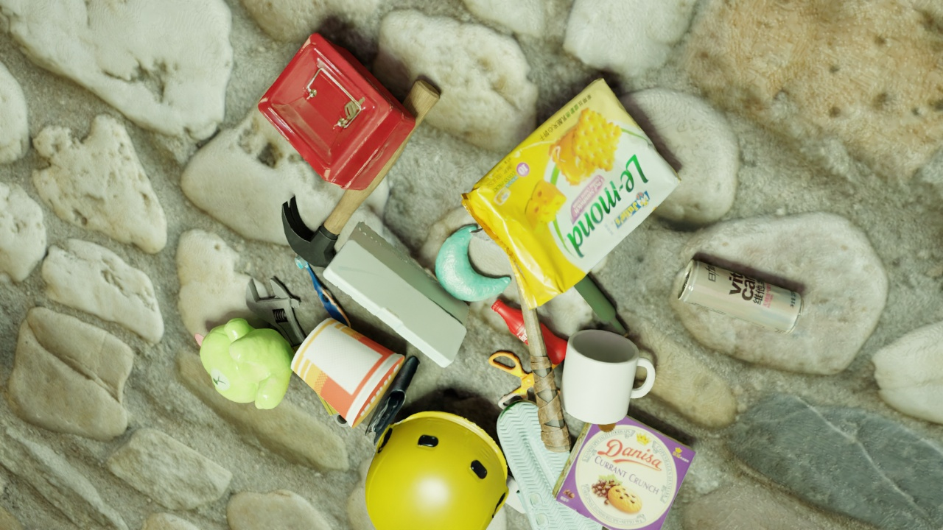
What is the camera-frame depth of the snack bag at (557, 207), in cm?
76.9
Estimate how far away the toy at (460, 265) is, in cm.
91.8
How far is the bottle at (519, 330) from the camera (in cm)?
92.1
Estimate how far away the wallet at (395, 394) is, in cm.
99.2
